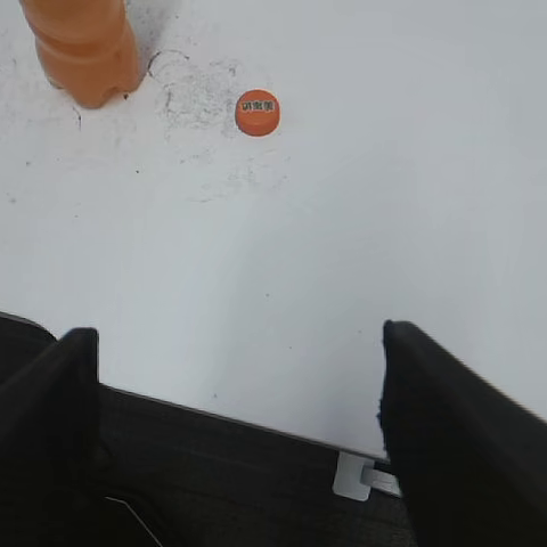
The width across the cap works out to 0.028 metres.
